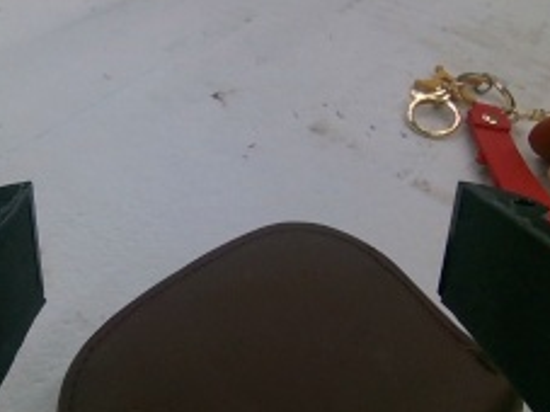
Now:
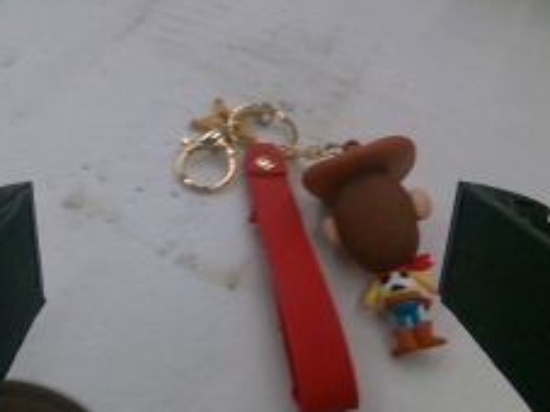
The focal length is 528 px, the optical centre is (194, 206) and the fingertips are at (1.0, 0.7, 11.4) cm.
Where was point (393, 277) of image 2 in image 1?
out of view
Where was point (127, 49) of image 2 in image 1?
[349, 21]
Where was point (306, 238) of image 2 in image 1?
[534, 179]
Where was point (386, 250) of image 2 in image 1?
out of view
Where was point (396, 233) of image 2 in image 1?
out of view
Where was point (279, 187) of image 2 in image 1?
[503, 139]
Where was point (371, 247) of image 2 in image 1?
out of view
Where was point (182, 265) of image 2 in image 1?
[418, 187]
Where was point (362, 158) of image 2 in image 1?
out of view
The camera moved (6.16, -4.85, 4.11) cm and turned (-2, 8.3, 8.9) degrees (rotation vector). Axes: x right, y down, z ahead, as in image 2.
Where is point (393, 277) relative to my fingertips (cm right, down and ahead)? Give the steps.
In image 1: out of view, so can't triangulate
Estimated depth ≈ 16.8 cm
Right of the camera = (x - centre x) · depth / focal length = (393 - 194) · 16.8 / 528 = 6.3 cm
Down from the camera = (y - centre y) · depth / focal length = (277 - 206) · 16.8 / 528 = 2.3 cm
From the fingertips = (right, down, depth) - fingertips = (6.3, 2.3, 16.8) - (1.0, 0.7, 11.4) = (5.3, 1.6, 5.4) cm
Between the fingers? no
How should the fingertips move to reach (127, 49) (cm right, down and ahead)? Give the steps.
In image 1: (349, 21)
Lens distortion: small
With the camera's turn undone = (349, 21) rotated by (2, -8.3, -8.9) degrees = (239, -10)
Parallax in x = 239 - 127 = 112 px
Pixels from centre = 239 - 194 = 45 px
Depth = (focal length · move right - pixels from centre · move ahead) / parallax = (528 · 6.16 - 45 · 4.11) / 112 = (3252.48 - 184.95) / 112 = 3067.53 / 112 = 27.4 cm
Right of the camera = (x - centre x) · depth / focal length = (127 - 194) · 27.4 / 528 = -3.5 cm
Down from the camera = (y - centre y) · depth / focal length = (49 - 206) · 27.4 / 528 = -8.1 cm
From the fingertips = (right, down, depth) - fingertips = (-3.5, -8.1, 27.4) - (1.0, 0.7, 11.4) = (-4.5, -8.8, 16.0) cm
Between the fingers? no
